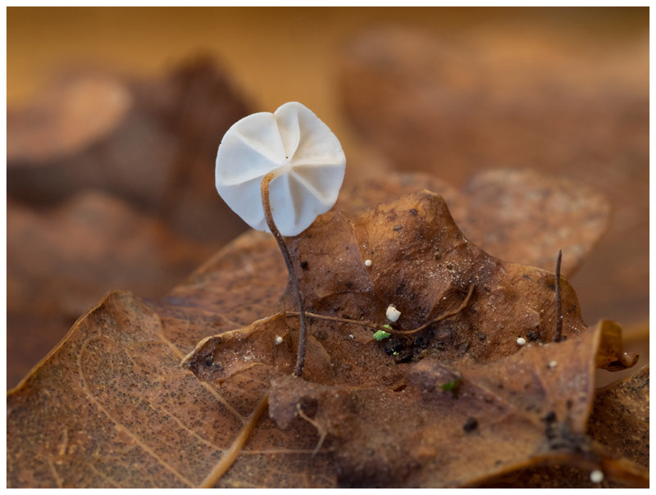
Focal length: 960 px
Question: How far from the camera would you say the thin dark mushroom stem at (289, 269) is?
1) 6.7 cm
2) 13.5 cm
Answer: 1) 6.7 cm

Question: Quick check: width of the small white mushroom pin at (281, 178)?
Answer: 0.9 cm

Question: How much distance separates the camera from the small white mushroom pin at (281, 178)?
1) 6.9 cm
2) 31.9 cm
3) 14.8 cm
Answer: 1) 6.9 cm

